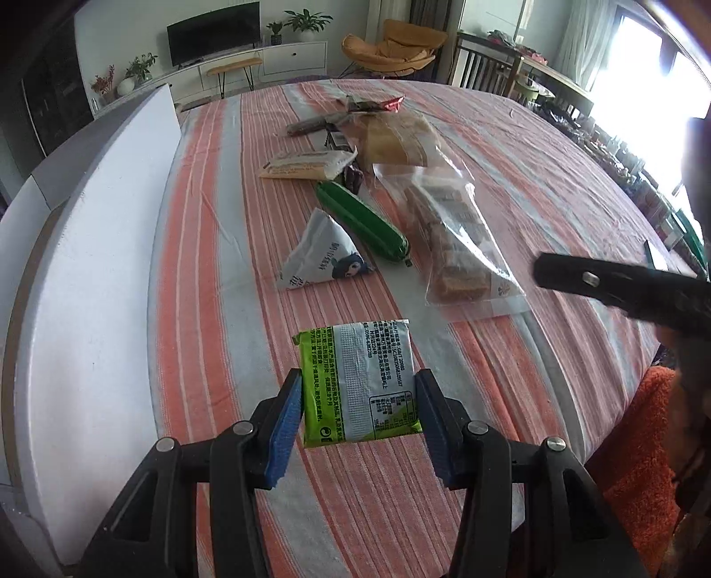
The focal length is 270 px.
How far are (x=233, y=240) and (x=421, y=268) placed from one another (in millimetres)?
146

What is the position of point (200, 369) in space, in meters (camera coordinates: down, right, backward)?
(0.040, -0.098, -0.144)

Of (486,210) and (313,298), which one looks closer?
(313,298)

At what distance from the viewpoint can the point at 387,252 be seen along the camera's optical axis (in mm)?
183

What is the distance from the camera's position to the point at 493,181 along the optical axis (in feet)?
0.89

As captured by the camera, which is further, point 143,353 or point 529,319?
point 529,319

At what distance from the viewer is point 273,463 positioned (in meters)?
0.07

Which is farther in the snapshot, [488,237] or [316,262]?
[488,237]

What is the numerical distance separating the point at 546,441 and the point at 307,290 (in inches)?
6.17

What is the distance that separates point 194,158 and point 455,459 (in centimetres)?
38.0

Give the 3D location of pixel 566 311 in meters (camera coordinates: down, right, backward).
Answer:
(0.005, 0.180, -0.187)

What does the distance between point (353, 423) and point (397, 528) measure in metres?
0.08

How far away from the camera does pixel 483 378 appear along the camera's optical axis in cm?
15.5

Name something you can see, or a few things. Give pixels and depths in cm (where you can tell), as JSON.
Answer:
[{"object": "long green packet", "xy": [362, 220], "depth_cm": 19.1}, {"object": "bread bag", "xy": [400, 138], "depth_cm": 21.1}, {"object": "white triangular pouch", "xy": [320, 256], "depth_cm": 15.8}, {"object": "beige packet", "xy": [307, 165], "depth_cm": 20.7}, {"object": "red wrapper", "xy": [385, 105]}, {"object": "white box wall", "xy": [98, 267]}]

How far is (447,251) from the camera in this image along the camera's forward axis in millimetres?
175

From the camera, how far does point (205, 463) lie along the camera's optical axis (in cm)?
6.3

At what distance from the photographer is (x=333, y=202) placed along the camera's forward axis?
0.20 m

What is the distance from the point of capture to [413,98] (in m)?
0.40
